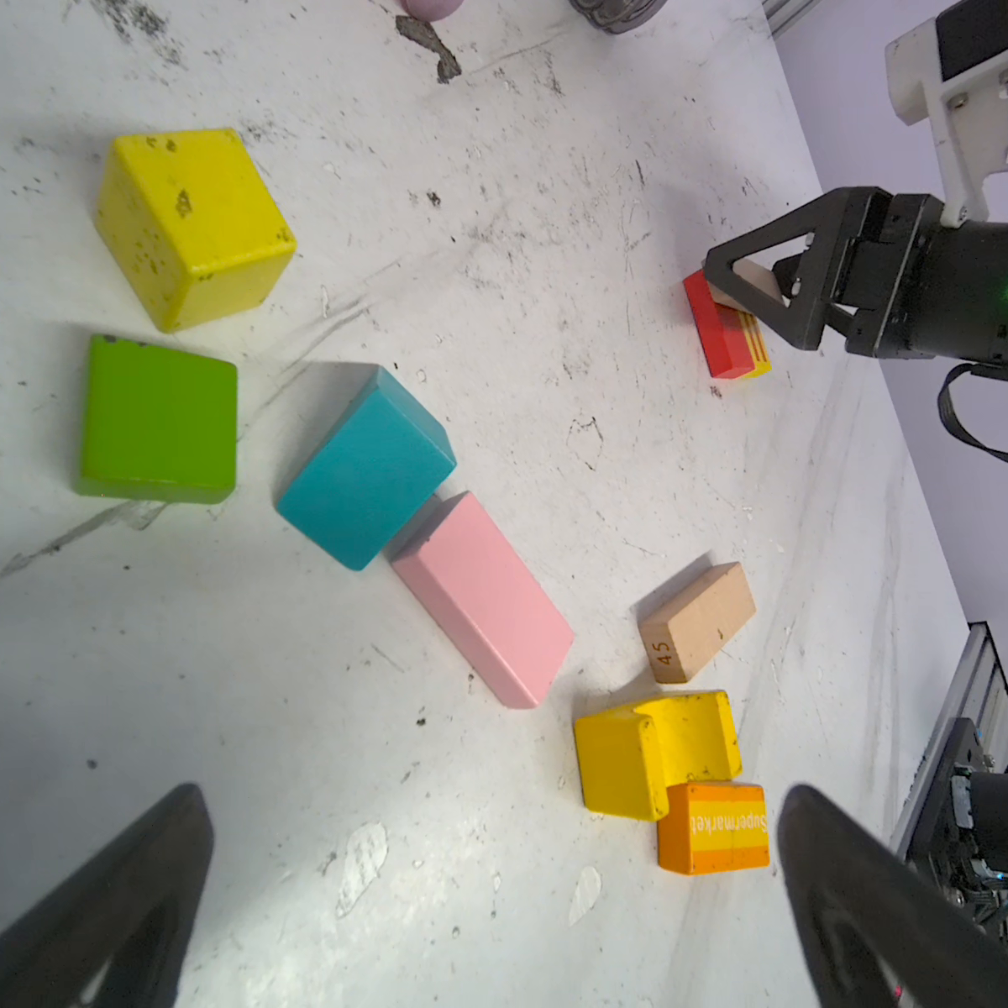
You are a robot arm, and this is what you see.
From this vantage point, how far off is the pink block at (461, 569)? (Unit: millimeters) That's 167 mm.
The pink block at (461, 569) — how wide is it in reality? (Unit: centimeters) It's about 3.2 cm across.
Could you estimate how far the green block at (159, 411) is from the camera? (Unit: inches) I'd estimate 4.9 in.
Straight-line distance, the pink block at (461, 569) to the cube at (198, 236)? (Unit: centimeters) Just about 10.1 cm.
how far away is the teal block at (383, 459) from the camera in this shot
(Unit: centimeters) 15.2 cm from the camera.
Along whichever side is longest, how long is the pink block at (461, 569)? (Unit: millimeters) Looks like 62 mm.
